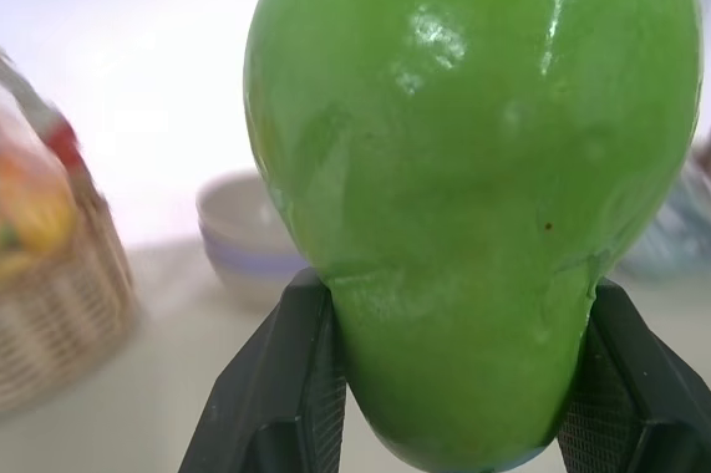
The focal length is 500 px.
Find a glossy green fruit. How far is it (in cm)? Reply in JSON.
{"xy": [471, 101], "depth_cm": 5.5}
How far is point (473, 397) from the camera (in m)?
0.068
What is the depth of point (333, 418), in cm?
7.1
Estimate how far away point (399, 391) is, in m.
0.072
